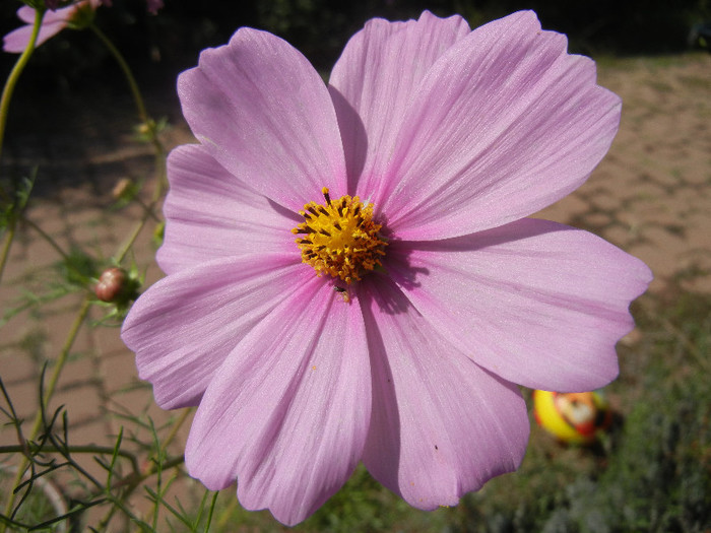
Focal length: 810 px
**Question:** Depth estimate for the disc floret, please. No need to be exact.
**Answer:** It's 13 cm away.

**Question:** How far away does the pink petal at pixel [528, 301] sit from the point where this was shot? No need to be exact.
**Answer:** I'd say 11 cm.

**Question:** what depth is point [543, 92] at
No need to be exact.
**Answer:** 11 cm, roughly.

**Question:** What's the range from the camera to point [254, 311]? No need to be exact.
**Answer:** 13 cm from the camera.

